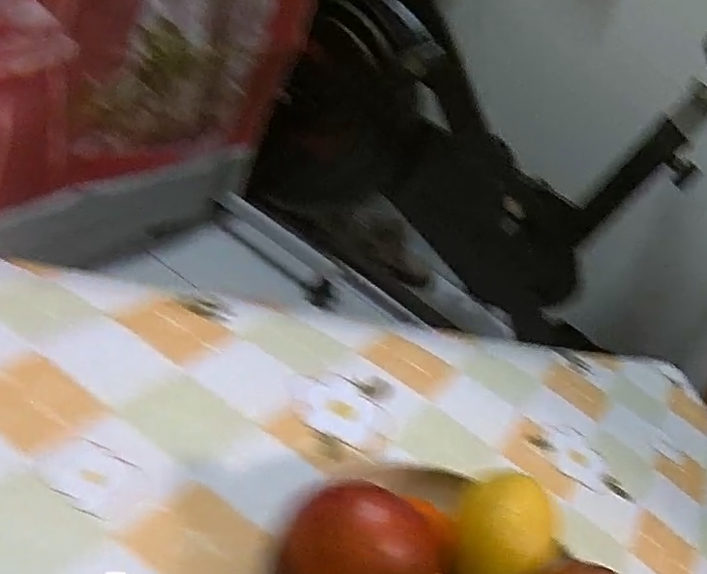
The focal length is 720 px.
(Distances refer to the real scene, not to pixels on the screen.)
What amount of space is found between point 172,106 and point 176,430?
0.84 metres

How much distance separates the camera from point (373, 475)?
339 mm

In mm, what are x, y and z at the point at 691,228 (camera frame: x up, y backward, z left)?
(143, -1362, -691)

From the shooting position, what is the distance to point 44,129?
0.87 m

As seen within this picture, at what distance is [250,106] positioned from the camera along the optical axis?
1259 mm

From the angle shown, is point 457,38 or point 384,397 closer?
point 384,397

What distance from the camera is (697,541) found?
0.46 metres

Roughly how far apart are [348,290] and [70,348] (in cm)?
110.6

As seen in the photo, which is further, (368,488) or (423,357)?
(423,357)

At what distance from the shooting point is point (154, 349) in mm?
386

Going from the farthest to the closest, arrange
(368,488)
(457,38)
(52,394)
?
(457,38) > (52,394) > (368,488)

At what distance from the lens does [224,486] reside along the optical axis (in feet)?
1.07

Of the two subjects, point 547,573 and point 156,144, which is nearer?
point 547,573

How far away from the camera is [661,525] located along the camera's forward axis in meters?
0.45

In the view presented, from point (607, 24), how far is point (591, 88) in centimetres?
13.8

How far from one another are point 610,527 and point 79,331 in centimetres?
34.5

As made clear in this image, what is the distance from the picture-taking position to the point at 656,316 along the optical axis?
145.2 cm

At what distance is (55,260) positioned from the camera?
104.8cm

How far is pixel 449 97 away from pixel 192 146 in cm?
45.7

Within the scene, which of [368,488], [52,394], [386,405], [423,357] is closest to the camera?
[368,488]

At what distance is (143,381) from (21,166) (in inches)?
25.21

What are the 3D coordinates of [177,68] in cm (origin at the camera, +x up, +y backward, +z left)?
(33.5, -103.5, 24.7)

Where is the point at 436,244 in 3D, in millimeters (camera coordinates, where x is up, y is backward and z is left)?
(83, -1395, -161)
